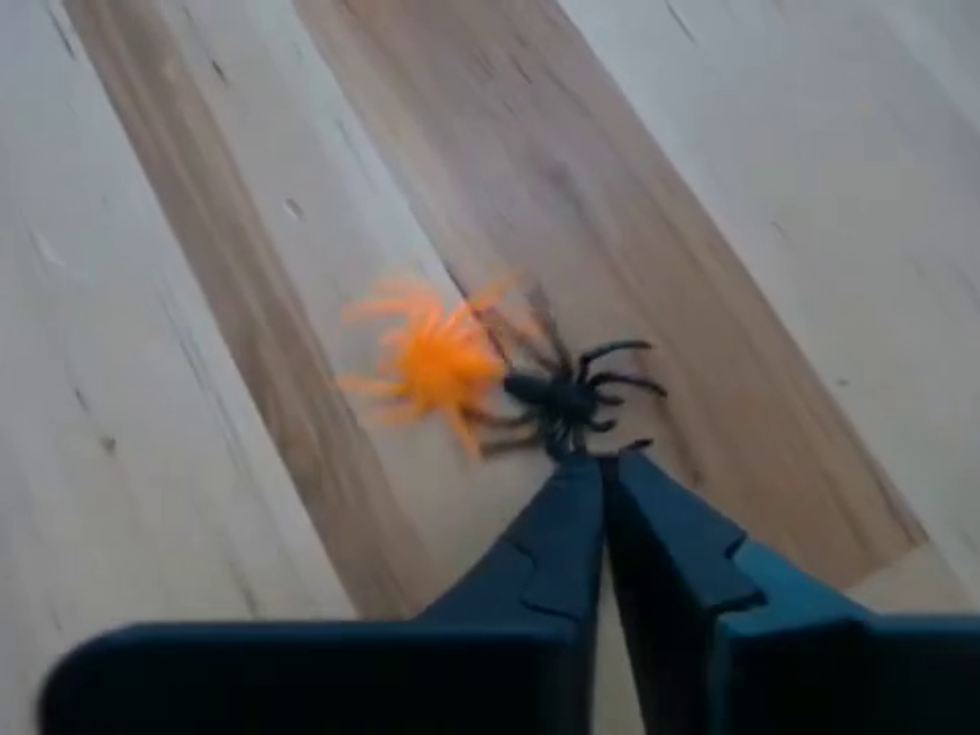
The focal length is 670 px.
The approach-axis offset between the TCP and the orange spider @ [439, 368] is 0.006 meters.
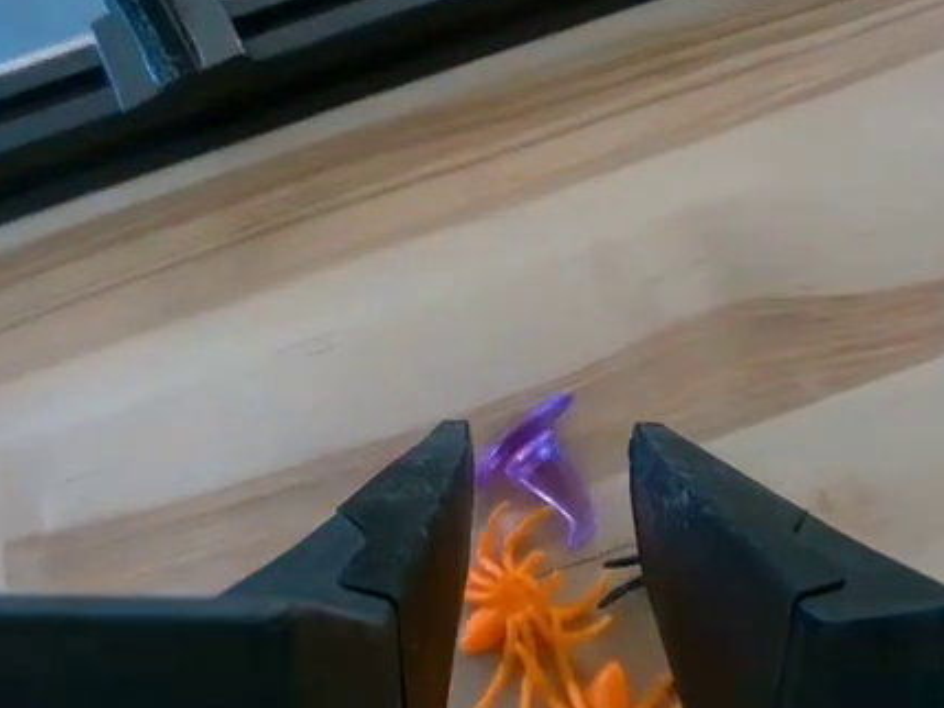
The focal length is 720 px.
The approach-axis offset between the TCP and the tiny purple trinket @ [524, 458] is 0.015 meters.
